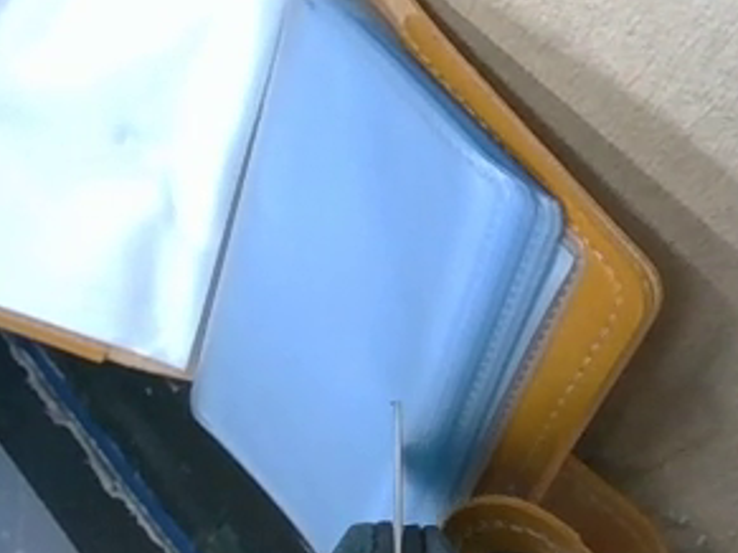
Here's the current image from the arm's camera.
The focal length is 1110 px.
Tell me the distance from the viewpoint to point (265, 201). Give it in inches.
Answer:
Approx. 7.2 in
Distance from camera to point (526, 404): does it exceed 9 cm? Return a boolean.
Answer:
True
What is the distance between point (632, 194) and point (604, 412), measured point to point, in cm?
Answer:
Approx. 3.6 cm
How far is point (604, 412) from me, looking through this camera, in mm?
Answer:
Approx. 170 mm
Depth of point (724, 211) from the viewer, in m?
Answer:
Approx. 0.145 m
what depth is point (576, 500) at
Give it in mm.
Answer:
Approx. 160 mm
